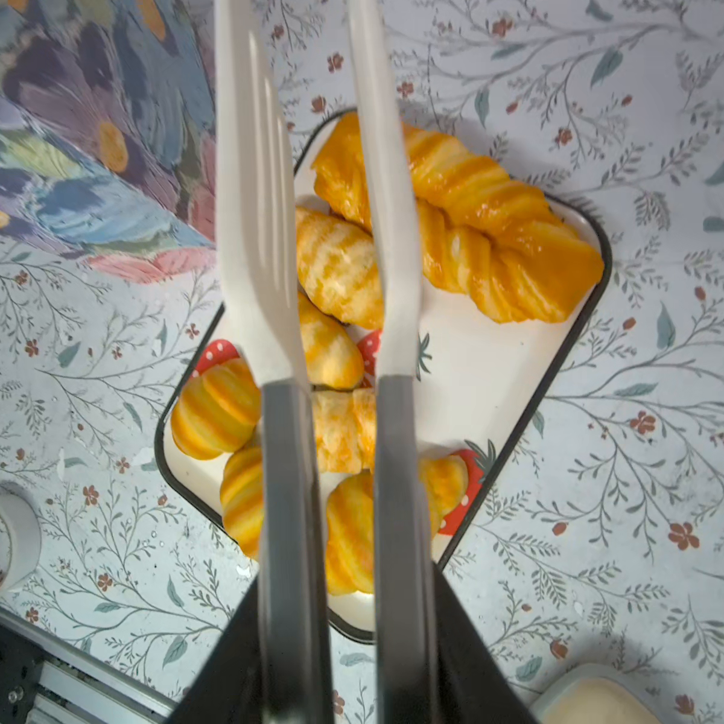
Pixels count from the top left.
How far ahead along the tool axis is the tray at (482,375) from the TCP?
8.7 in along the approach axis.
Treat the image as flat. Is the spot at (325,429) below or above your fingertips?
In the image, the spot at (325,429) is above the fingertips.
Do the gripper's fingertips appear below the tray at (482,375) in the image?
Yes.
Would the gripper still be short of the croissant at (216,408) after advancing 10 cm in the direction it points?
Yes.
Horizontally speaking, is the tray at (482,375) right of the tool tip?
Yes.
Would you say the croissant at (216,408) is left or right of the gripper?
That's left.
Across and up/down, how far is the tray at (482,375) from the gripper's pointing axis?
It's 4.0 in right and 2.8 in down in the gripper's frame.
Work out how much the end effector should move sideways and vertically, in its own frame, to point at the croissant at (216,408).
Move 4.3 in left and 3.7 in down.
